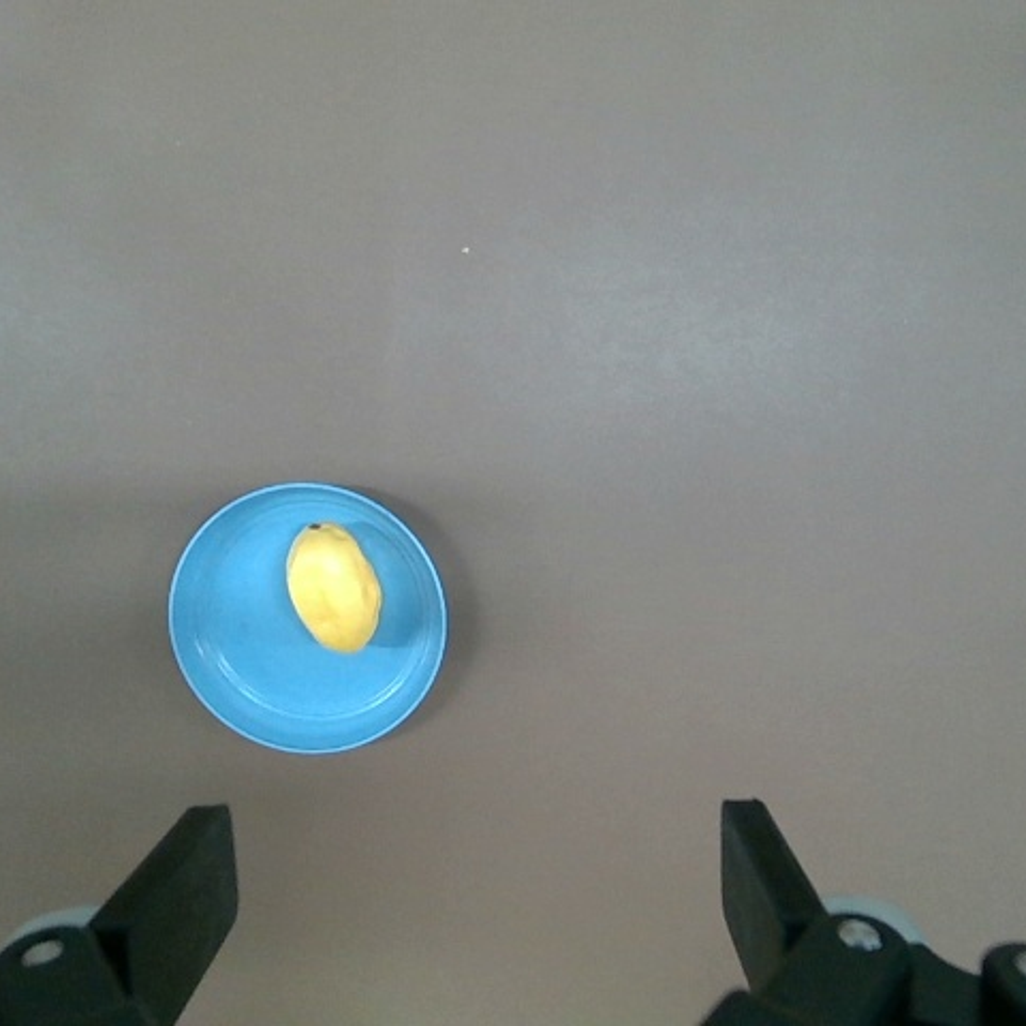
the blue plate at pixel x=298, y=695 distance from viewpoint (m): 0.61
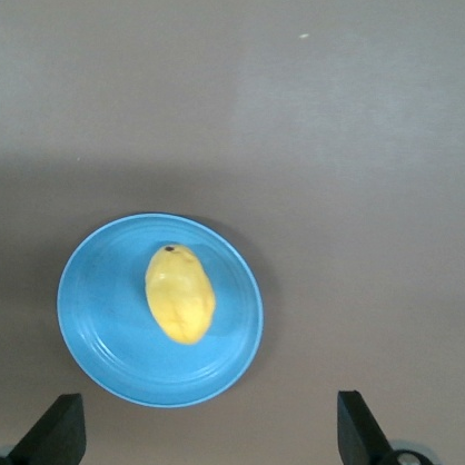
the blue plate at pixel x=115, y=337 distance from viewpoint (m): 0.43
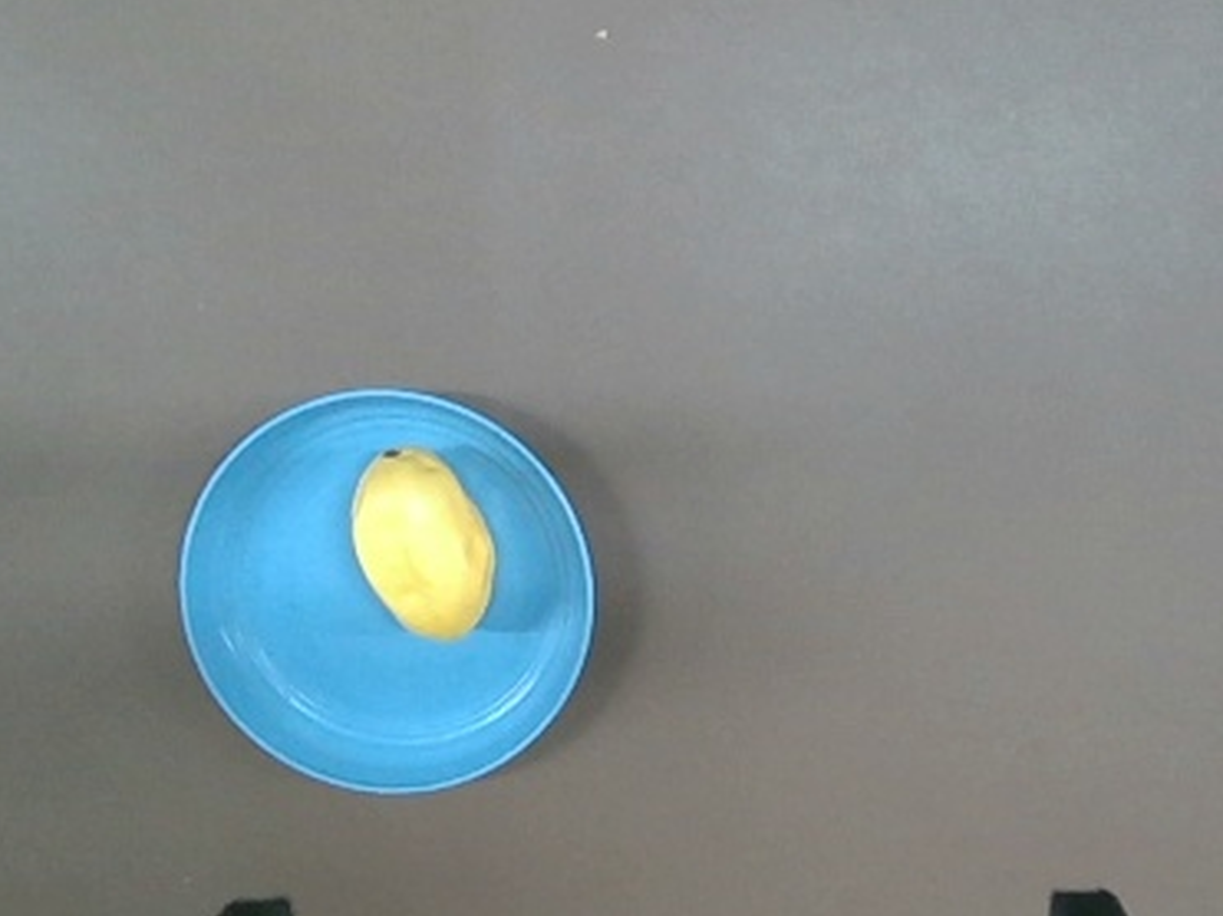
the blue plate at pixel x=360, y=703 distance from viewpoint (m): 0.63
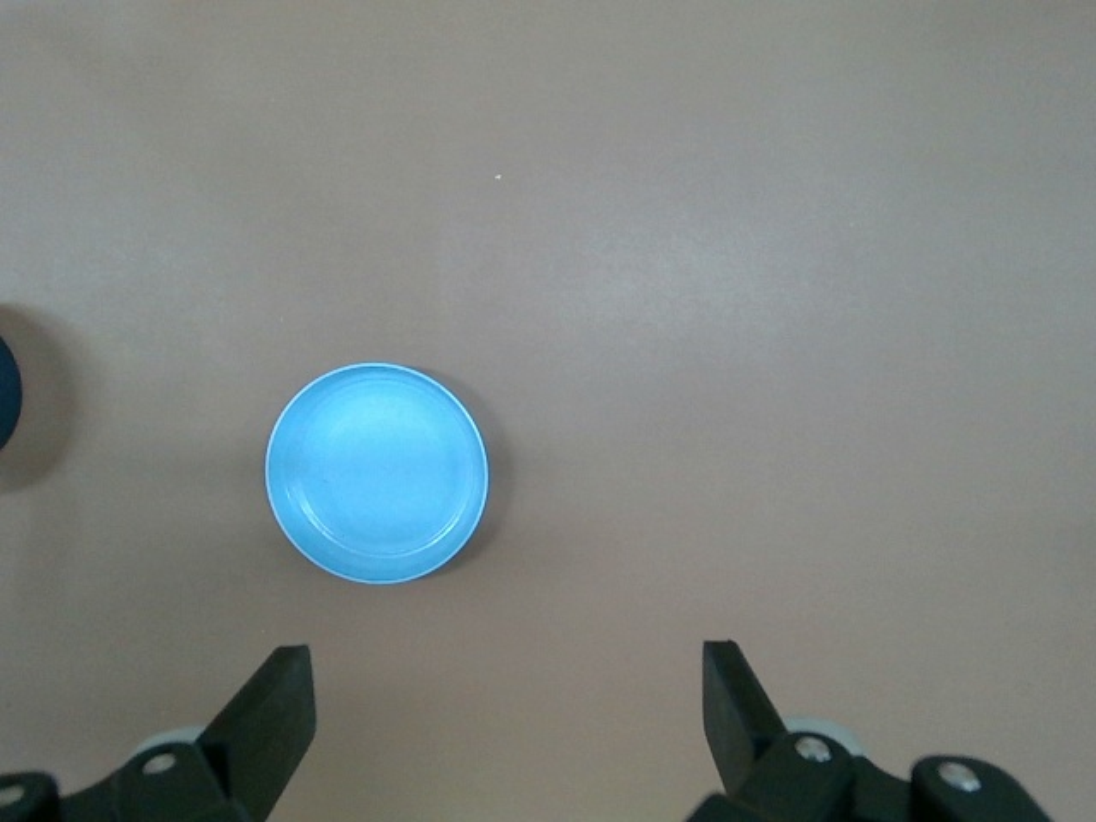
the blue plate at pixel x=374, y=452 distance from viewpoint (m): 0.60
